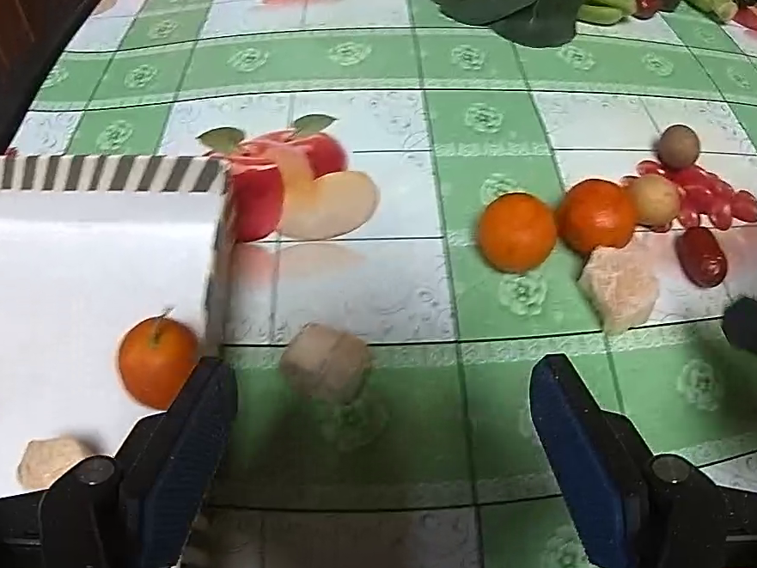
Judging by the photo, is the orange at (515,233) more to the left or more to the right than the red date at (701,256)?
Left

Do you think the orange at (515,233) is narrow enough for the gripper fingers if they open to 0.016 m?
No

